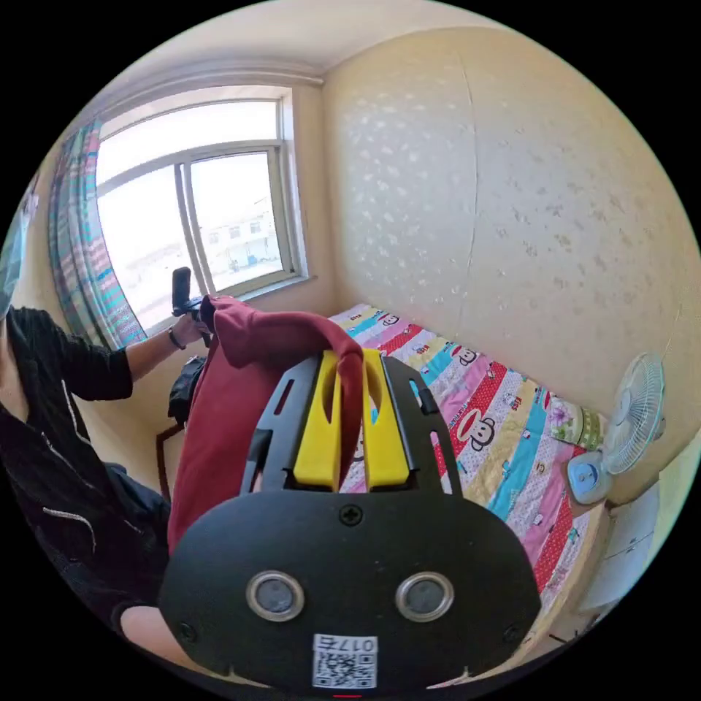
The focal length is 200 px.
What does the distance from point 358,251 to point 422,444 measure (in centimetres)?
184.9

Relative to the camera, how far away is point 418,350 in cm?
126.7

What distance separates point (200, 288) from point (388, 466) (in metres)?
2.019

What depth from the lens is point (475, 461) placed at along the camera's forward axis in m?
0.672

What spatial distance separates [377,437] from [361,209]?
5.924ft

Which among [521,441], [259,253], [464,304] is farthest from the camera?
[259,253]

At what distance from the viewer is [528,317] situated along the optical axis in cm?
84.4

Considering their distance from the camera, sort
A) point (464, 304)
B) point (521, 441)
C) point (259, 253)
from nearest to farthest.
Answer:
point (521, 441)
point (464, 304)
point (259, 253)

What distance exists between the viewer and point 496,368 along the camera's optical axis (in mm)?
1057

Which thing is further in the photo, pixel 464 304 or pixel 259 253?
pixel 259 253

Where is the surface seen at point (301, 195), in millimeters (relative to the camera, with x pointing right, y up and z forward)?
(-446, 1428, 1433)

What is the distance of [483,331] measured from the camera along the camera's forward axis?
3.627 ft

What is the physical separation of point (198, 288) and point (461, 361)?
214.0cm

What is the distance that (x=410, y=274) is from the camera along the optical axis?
4.472ft

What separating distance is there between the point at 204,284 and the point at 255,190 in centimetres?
97.0

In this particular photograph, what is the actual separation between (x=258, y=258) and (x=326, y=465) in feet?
6.922

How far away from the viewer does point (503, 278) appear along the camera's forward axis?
875 millimetres

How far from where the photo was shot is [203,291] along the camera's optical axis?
4.786 feet

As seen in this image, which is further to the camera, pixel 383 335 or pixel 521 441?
pixel 383 335

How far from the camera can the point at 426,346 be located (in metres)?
1.299

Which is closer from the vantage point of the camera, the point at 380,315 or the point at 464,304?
the point at 464,304

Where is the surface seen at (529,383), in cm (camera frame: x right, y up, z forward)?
(104.2, -15.4, 91.4)

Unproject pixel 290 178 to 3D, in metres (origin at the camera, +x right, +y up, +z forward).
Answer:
(-0.553, 1.625, 1.381)
